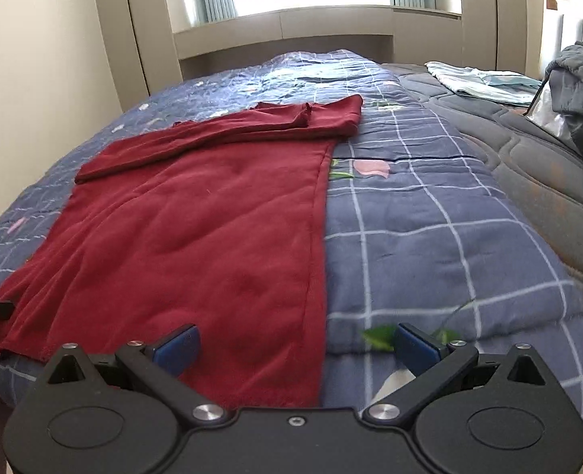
Which is at a greater distance from the camera, the pale folded cloth @ (490,81) or the dark grey quilted cover @ (534,169)?
Between the pale folded cloth @ (490,81) and the dark grey quilted cover @ (534,169), the greater distance from the camera belongs to the pale folded cloth.
Report the point-to-point distance between the dark grey quilted cover @ (534,169) and the spot at pixel (209,343).
In the real scene, the dark grey quilted cover @ (534,169) and the spot at pixel (209,343) are separated by 19.1 inches, point to point.
Which of the spot at pixel (201,382) and the spot at pixel (218,438) is the camera farther from?
Of the spot at pixel (201,382) and the spot at pixel (218,438), the camera is farther from the spot at pixel (201,382).
The spot at pixel (223,9) or the spot at pixel (293,136): which one is nearer the camera?
Looking at the spot at pixel (223,9) and the spot at pixel (293,136), the camera sits closer to the spot at pixel (293,136).
Say whether the spot at pixel (136,58) is located less than 100 inches from the camera that shot this. (Y/N)
Y
Let me know the depth of the spot at pixel (365,1).
The distance between the lens and the spot at pixel (365,1) is 67.0 inches.
Camera-to-spot at pixel (209,343) range?
The range from the camera to the spot at pixel (209,343) is 5.9 inches.
What's the distance between the pale folded cloth @ (490,81) and the spot at pixel (365,1)?
The pale folded cloth @ (490,81) and the spot at pixel (365,1) sit about 60.2 inches from each other.
